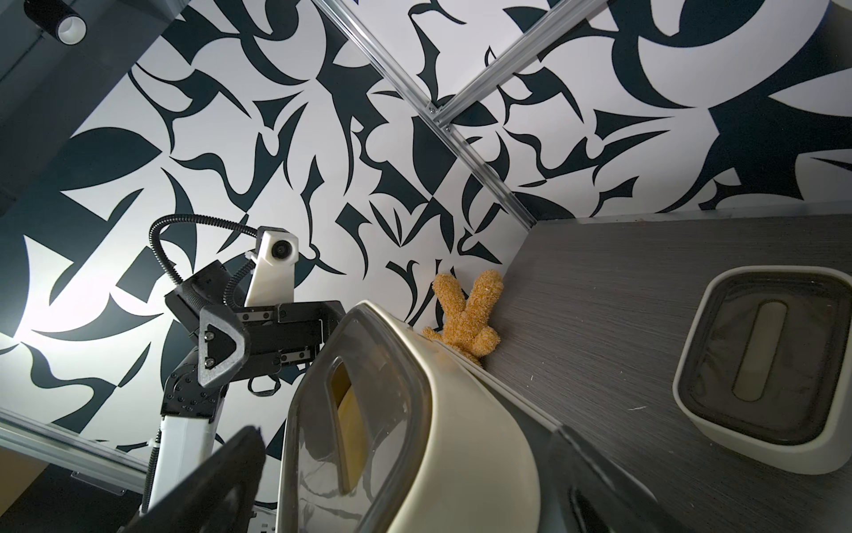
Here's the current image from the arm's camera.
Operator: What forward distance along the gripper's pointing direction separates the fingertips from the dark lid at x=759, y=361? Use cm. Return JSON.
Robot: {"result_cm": 18.9}
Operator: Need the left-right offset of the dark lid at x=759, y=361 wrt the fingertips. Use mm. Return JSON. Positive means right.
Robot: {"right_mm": 378}
